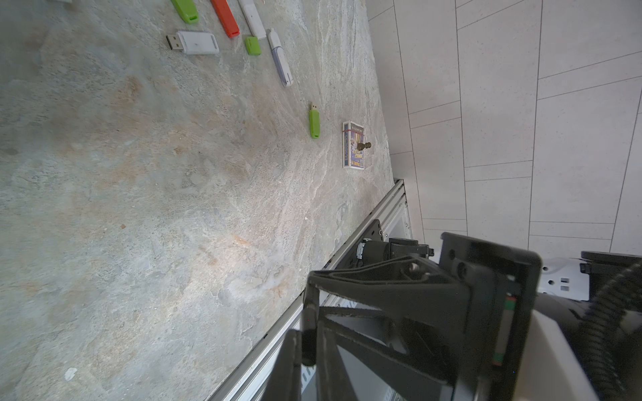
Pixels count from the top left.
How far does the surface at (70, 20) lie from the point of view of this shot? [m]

It's about 0.174 meters away.

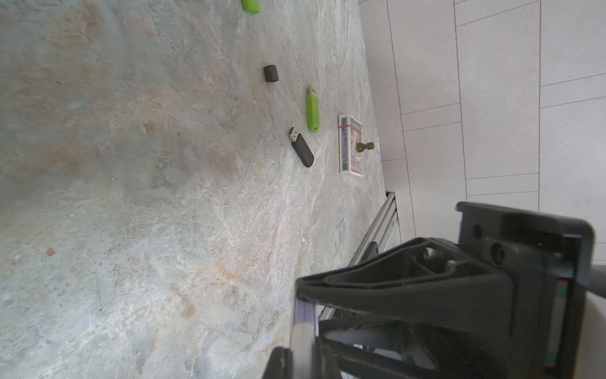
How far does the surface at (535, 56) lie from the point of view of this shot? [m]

It's about 0.532 meters away.

